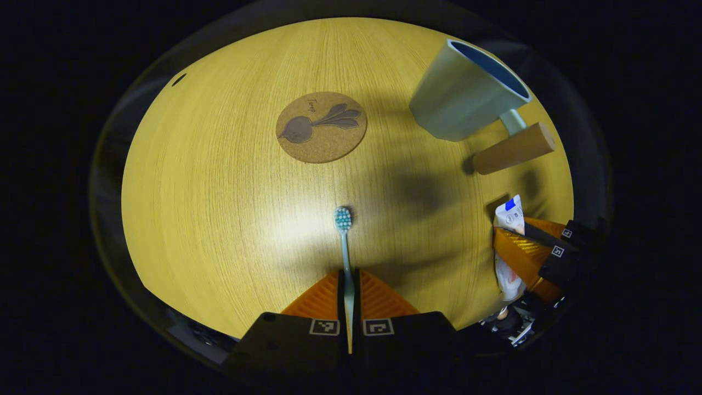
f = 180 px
depth reading for the pale blue toothbrush at (344,241) (centimetres): 13.4
estimated depth of the wooden desktop at (219,208) (centimetres): 13.3
the round cork coaster at (321,126) camera distance (centimetres): 13.7
the spot at pixel (258,131) distance from lens (centimetres): 13.8
the spot at pixel (440,146) depth (centimetres): 14.6
